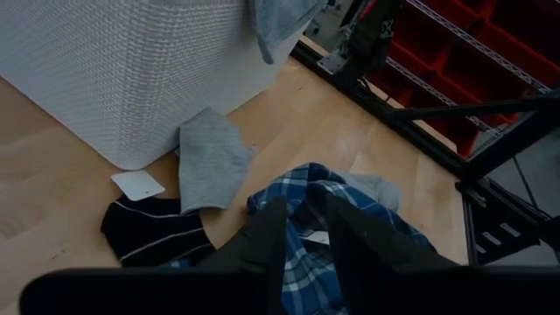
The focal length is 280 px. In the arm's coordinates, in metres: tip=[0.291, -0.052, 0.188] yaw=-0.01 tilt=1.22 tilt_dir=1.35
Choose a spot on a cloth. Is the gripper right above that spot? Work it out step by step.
Cloth: at (306, 208)
Spot straight below the gripper: below the picture
Gap right in the picture ≈ 0.071 m
Gap up in the picture ≈ 0.095 m
Picture right, in the arm's axes = (cos(yaw), sin(yaw)) = (cos(-0.01), sin(-0.01)) = (1.000, -0.010)
Picture up, in the arm's axes = (-sin(yaw), cos(yaw)) = (0.010, 1.000)
Move = gap right × picture right + gap up × picture up = 0.071 × (1.000, -0.010) + 0.095 × (0.010, 1.000) = (0.072, 0.094) m
Target = tip + move = (0.291, -0.052) + (0.072, 0.094) = (0.363, 0.042) m
Length of the move = √(0.072² + 0.094²) = 0.118 m
Lined up (within 0.02 m)? 0.118 ≥ 0.02, so no
